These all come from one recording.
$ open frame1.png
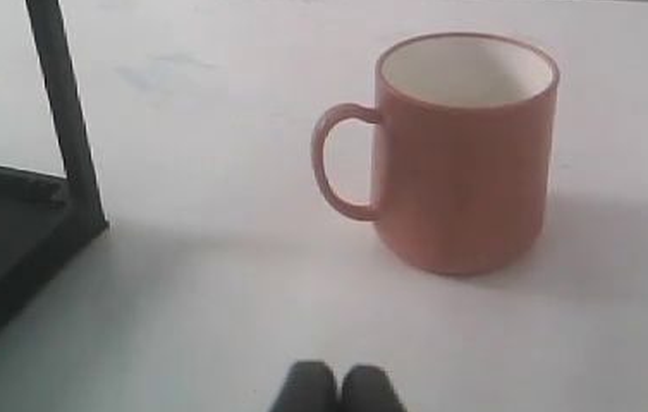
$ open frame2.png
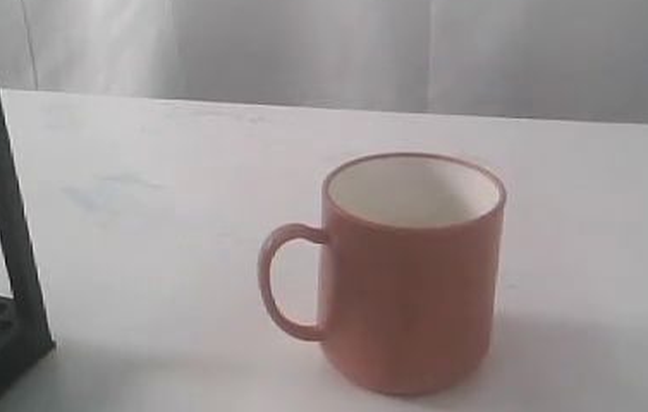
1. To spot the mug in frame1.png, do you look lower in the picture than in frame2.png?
no
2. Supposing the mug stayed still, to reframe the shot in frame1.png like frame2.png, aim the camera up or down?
up
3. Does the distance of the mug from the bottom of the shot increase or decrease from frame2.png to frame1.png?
increase
